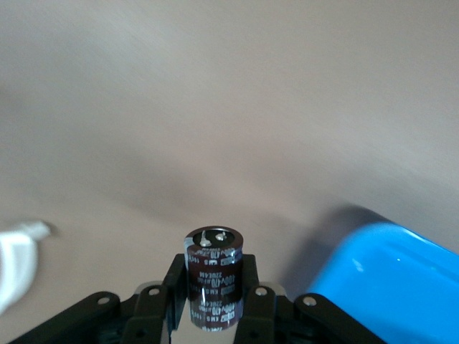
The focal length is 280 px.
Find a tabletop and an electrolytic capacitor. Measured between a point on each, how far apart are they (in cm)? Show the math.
Tabletop: at (215, 108), depth ~ 22.8 cm
Electrolytic capacitor: at (212, 276), depth ~ 12.9 cm
Difference in the image plane ~ 10.2 cm
Depth difference = 22.8 - 12.9 = 9.9 cm
Distance = sqrt(difference in the image plane**2 + depth difference**2) = sqrt(10.2**2 + 9.9**2) = 14.2 cm
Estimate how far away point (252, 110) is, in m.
0.227
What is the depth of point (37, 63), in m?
0.227
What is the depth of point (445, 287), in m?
0.250
